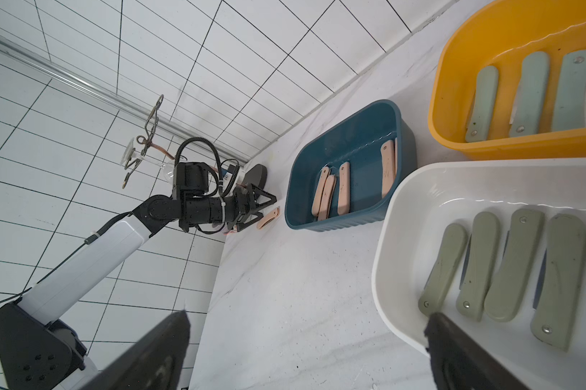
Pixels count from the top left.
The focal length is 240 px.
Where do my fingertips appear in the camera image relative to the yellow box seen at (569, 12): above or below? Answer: below
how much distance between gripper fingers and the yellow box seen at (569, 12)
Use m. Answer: about 0.366 meters
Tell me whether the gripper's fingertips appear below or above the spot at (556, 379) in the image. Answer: above
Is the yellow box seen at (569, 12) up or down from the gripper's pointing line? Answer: up
